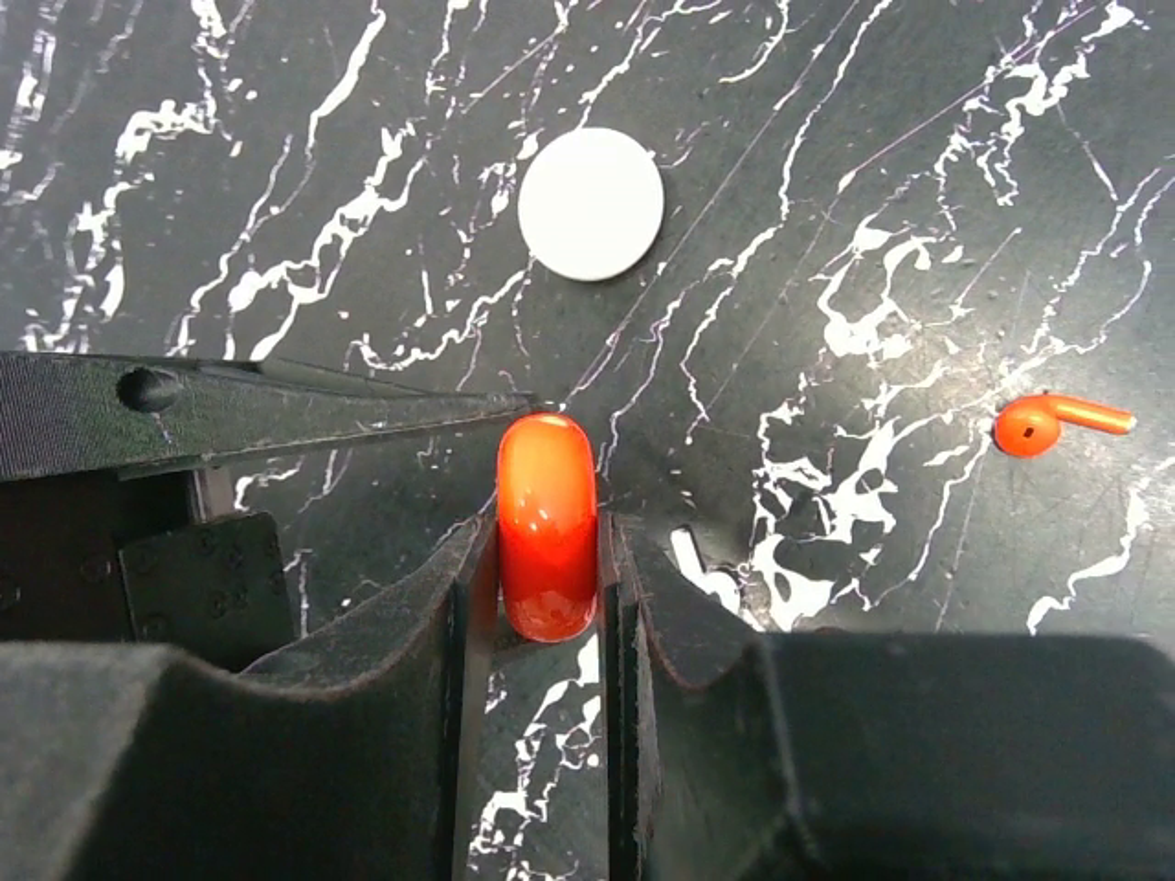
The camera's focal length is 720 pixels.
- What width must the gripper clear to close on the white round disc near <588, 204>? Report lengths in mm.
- 50 millimeters
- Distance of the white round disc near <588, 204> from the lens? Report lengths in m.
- 0.238 meters
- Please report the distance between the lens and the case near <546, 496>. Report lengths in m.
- 0.141 meters
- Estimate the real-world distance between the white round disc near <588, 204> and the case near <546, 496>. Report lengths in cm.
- 13.3 centimeters
